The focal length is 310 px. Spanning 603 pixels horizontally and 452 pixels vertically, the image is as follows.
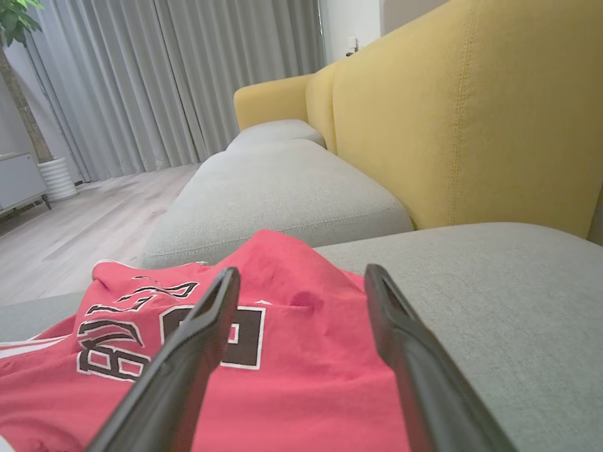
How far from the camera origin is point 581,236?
572 mm

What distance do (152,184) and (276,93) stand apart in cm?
135.9

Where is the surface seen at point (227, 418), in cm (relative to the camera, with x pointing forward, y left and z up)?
(17.1, 4.3, -11.3)

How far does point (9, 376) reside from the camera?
22.1cm

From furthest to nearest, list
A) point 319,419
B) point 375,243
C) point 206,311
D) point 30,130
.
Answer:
point 30,130 → point 375,243 → point 319,419 → point 206,311

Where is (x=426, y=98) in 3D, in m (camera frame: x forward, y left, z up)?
(0.554, -0.216, 0.220)

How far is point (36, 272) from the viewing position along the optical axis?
141.6 cm

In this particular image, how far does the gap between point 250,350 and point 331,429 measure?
0.262 ft

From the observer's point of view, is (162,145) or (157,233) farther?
(162,145)

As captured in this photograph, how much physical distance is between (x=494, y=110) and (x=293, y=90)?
2.327m

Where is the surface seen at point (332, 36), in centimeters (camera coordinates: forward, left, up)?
(268.9, -25.9, 157.4)

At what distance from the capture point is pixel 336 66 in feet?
4.902

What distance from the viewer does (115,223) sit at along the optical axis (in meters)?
1.902

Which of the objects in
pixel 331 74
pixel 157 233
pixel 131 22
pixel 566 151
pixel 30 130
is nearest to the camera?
pixel 566 151

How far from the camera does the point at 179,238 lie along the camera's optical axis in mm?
595

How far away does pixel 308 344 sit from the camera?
0.686ft

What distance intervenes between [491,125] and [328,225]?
30.6 cm

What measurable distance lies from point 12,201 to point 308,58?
287.5 cm

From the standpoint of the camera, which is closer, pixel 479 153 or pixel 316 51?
pixel 479 153

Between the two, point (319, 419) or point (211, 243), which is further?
point (211, 243)

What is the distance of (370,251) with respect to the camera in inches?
15.07

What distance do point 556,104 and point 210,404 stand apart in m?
0.605

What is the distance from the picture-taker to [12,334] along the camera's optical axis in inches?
12.39
